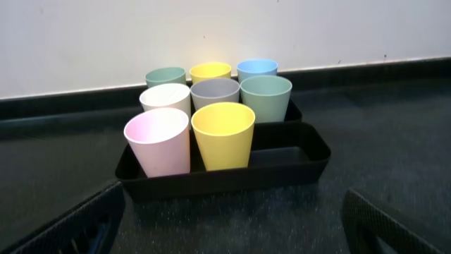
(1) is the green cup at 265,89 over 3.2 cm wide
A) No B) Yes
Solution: B)
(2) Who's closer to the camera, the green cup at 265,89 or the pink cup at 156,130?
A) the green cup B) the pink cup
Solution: B)
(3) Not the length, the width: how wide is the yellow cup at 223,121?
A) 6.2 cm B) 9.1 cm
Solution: A)
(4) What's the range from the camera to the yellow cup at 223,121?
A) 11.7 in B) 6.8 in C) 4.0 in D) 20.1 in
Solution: A)
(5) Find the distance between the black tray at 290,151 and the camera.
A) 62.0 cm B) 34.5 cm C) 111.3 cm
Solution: B)
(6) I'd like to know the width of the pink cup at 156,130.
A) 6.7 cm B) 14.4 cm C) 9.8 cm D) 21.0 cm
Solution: A)
